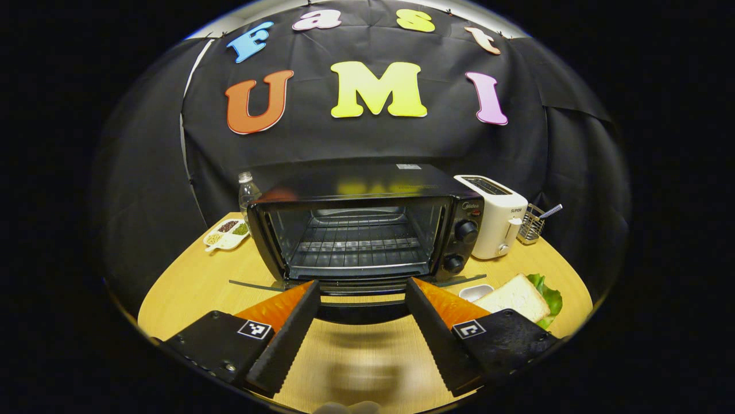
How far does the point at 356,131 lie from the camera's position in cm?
56.3

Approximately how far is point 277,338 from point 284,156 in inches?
25.37

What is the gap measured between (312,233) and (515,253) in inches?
19.81

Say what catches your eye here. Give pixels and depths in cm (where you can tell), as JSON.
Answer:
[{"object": "black electric oven", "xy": [368, 230], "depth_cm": 41.7}, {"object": "white toaster", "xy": [496, 221], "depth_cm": 28.2}, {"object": "bottle", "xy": [247, 192], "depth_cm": 32.5}, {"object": "divided seasoning tray", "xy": [227, 233], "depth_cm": 42.3}, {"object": "small white dish", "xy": [476, 292], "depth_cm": 23.5}, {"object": "wire holder", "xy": [530, 224]}]

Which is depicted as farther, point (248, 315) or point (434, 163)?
point (434, 163)

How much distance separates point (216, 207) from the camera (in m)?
0.640

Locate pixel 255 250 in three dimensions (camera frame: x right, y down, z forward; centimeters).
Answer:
(-27.9, 11.4, 39.5)

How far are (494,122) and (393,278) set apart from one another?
75.1 cm

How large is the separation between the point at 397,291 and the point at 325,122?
595 millimetres

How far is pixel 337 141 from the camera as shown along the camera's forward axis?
57.3 cm

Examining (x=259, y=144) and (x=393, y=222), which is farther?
(x=259, y=144)

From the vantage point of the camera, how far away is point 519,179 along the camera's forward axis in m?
0.633

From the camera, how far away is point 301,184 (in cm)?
28.4

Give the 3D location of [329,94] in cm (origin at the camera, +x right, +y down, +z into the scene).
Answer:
(-12.4, -46.3, 50.8)

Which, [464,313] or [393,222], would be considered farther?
[393,222]

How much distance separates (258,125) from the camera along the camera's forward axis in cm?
52.7

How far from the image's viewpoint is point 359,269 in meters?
0.304

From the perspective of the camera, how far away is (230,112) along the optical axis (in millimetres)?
481
